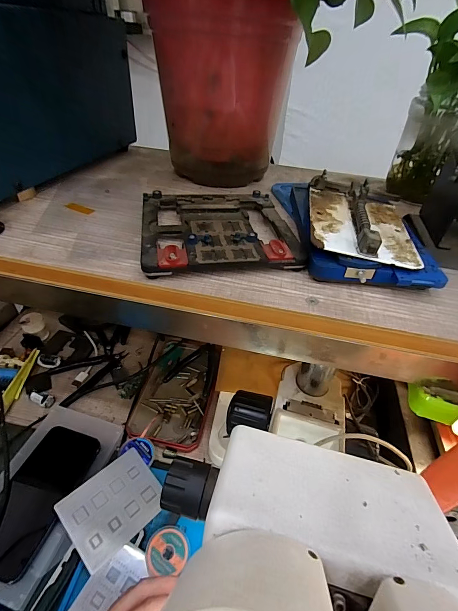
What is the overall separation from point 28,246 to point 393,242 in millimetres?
275

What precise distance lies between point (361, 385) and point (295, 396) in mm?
228

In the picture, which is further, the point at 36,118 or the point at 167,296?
the point at 36,118

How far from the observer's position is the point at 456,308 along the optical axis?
0.705ft

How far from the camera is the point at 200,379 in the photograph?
512mm

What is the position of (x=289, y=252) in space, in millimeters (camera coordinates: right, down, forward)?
(44, -39, 232)

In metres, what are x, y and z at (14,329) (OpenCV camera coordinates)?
(-0.383, 0.043, 0.564)

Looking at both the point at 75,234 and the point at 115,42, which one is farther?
the point at 115,42

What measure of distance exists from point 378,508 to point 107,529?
0.316m

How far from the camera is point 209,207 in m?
0.289

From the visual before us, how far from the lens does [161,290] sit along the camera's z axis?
0.217 meters

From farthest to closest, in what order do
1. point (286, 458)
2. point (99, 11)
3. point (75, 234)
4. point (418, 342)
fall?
1. point (99, 11)
2. point (75, 234)
3. point (418, 342)
4. point (286, 458)

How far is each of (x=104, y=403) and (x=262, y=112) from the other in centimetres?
43.4

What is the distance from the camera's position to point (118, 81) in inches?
14.49

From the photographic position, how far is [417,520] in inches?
5.76

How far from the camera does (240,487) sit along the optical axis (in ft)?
0.483

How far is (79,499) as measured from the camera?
0.355m

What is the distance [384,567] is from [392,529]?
0.066 ft

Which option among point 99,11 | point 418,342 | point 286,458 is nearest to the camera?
point 286,458

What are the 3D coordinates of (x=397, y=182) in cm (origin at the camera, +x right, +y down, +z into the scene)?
(18.9, -13.8, 35.5)

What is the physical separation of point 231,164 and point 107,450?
37.9 cm

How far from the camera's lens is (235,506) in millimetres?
137

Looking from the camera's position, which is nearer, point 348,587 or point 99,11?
point 348,587
